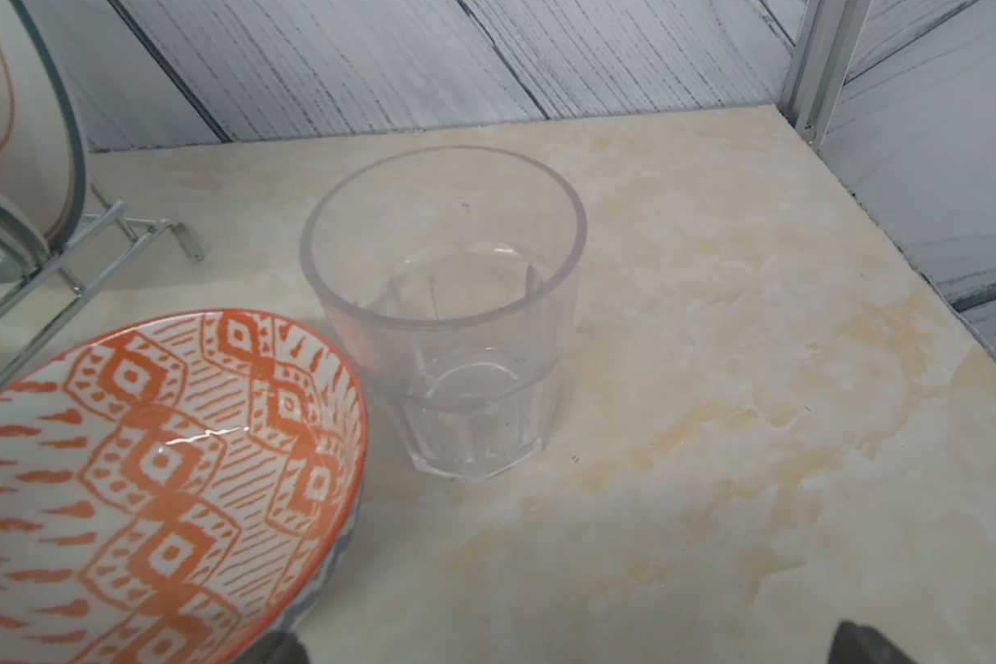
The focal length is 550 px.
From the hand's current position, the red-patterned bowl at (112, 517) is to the left.
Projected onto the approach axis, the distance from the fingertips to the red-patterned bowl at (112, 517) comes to 66 mm.
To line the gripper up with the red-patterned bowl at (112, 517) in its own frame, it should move 148 mm left and 43 mm down.
